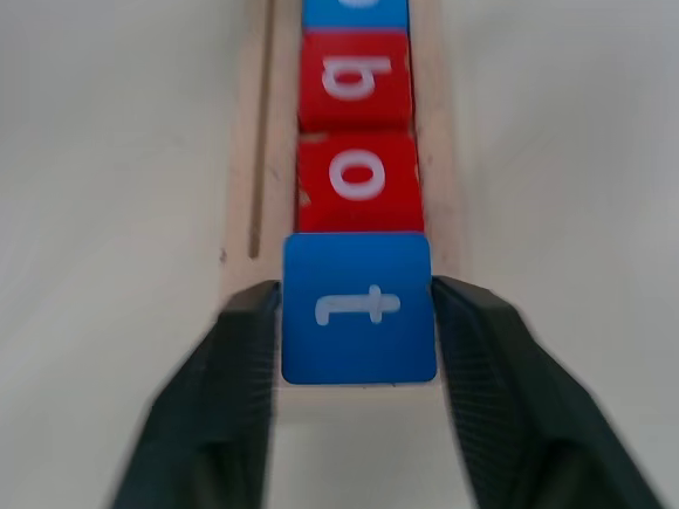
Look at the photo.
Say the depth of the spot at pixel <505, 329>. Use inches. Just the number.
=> 2.8
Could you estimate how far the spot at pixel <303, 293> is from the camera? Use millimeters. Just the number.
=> 96
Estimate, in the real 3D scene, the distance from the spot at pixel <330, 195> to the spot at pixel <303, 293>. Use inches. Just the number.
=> 1.1
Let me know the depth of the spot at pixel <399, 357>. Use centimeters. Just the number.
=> 9.2
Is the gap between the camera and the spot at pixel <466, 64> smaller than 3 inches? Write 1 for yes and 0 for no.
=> 0
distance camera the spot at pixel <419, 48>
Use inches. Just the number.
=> 5.3
